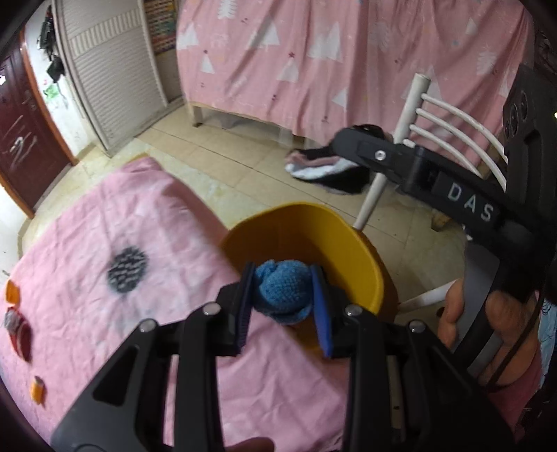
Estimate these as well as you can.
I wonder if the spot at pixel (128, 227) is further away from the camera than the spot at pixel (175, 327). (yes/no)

Yes.

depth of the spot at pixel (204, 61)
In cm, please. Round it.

About 105 centimeters.

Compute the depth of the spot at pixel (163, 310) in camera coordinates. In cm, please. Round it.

About 14 centimeters.

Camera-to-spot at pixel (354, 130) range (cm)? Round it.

About 12 centimeters.

